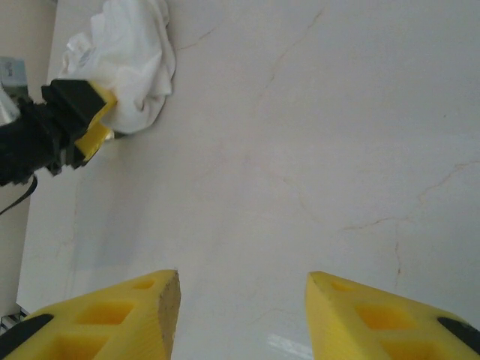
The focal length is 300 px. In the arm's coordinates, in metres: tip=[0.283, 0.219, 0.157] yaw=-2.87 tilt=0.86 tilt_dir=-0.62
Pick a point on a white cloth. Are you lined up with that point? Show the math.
White cloth: pixel (125, 54)
Going straight down, the gripper lands at: (360, 254)
Gap right in the picture: about -0.243 m
Gap up in the picture: about 0.222 m
Picture right, in the arm's axes = (cos(yaw), sin(yaw)) = (cos(-2.87), sin(-2.87)) = (-0.963, -0.268)
Picture up, in the arm's axes = (-sin(yaw), cos(yaw)) = (0.268, -0.963)
Move = gap right * picture right + gap up * picture up = -0.243 * (-0.963, -0.268) + 0.222 * (0.268, -0.963) = (0.294, -0.149) m
Target = tip + move = (0.283, 0.219) + (0.294, -0.149) = (0.577, 0.070) m
Length of the move = sqrt(0.294^2 + (-0.149)^2) = 0.330 m
Lined up (within 0.02 m)? 0.330 >= 0.02, so no
